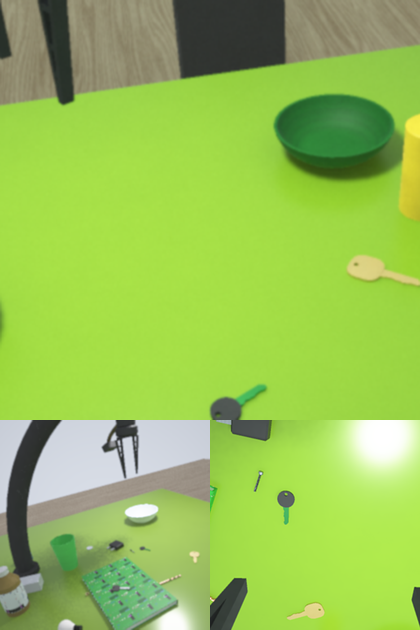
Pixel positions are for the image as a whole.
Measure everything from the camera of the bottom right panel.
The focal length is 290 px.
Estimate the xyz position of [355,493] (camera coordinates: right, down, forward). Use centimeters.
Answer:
(4.8, -3.7, 34.7)

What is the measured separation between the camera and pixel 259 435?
0.313 metres

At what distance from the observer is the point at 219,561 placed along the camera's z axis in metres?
0.404

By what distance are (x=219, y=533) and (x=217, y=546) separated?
0.062 ft

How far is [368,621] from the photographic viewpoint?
1.396ft

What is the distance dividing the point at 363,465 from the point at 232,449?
14.9cm

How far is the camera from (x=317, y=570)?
1.302 ft

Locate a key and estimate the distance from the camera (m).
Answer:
(286, 503), 0.357 m

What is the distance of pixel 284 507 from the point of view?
0.359 metres

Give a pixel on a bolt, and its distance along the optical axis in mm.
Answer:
(260,474), 343 mm

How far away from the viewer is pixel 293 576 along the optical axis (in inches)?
15.90

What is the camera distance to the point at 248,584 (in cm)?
41.6

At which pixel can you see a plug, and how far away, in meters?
[250, 421], 0.309 meters

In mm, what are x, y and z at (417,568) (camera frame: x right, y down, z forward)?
(136, 58, 382)

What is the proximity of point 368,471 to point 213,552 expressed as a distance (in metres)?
0.228

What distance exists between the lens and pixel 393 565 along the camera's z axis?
0.383 metres
